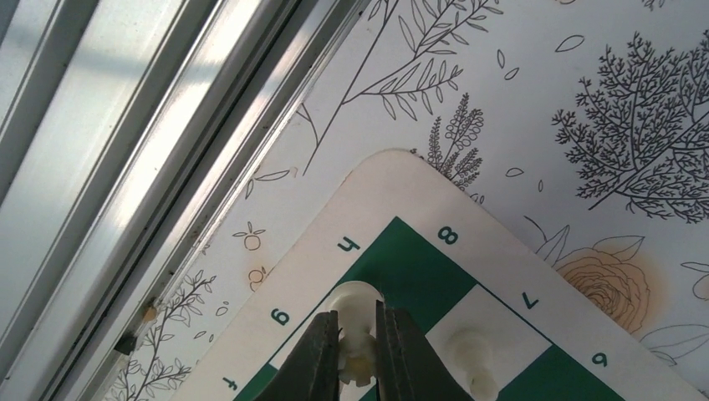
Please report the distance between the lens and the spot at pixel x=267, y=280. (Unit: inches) 4.9 inches.
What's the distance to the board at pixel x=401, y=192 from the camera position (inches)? 4.5 inches.
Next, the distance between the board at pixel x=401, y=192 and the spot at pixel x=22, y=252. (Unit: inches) 5.3 inches.
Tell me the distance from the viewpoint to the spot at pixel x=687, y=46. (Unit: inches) 4.0 inches.
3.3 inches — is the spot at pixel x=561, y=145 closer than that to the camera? No.
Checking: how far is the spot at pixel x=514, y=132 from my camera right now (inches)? 4.3 inches.
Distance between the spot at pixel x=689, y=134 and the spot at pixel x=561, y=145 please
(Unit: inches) 1.5 inches.
